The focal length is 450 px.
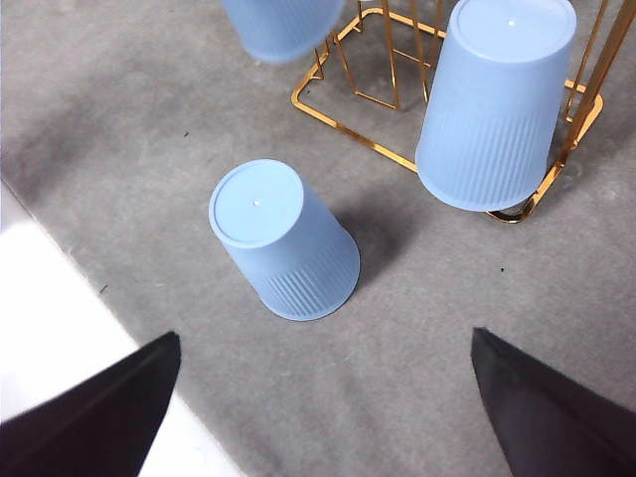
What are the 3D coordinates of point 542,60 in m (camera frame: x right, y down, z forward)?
(0.095, -0.078, 0.199)

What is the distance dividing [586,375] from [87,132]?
477mm

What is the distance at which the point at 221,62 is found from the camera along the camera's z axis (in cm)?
45.3

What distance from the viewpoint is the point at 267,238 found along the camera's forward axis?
0.767 ft

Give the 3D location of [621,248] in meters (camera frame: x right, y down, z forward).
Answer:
(0.195, 0.008, 0.298)

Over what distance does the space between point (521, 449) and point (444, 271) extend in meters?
0.23

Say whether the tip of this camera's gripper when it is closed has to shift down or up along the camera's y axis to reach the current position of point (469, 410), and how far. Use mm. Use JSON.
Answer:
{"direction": "down", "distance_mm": 78}

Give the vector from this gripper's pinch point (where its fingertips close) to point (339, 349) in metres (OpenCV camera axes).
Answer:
(0.008, 0.049, 0.189)

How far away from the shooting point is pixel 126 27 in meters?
0.51

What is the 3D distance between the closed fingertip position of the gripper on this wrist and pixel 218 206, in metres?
0.14

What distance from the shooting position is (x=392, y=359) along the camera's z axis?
302 mm

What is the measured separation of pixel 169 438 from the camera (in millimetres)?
314

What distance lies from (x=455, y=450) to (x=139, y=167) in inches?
13.83

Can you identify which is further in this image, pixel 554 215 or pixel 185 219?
pixel 185 219

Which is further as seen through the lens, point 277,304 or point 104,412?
point 277,304

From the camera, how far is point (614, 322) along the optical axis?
281 mm

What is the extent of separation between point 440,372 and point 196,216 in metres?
0.23

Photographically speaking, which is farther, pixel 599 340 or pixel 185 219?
pixel 185 219

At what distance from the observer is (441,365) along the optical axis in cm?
29.3

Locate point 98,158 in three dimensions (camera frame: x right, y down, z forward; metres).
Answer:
(-0.220, -0.076, 0.437)

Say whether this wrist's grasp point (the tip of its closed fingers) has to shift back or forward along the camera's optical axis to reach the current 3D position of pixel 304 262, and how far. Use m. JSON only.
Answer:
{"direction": "forward", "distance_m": 0.140}

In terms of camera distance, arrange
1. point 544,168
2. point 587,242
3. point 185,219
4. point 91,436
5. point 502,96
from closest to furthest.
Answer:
point 91,436
point 502,96
point 544,168
point 587,242
point 185,219

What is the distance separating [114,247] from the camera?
0.39 m

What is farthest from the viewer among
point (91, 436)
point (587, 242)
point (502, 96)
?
point (587, 242)

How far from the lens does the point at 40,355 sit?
36.3 centimetres

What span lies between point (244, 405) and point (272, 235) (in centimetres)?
14.4

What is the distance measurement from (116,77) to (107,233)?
18.8cm
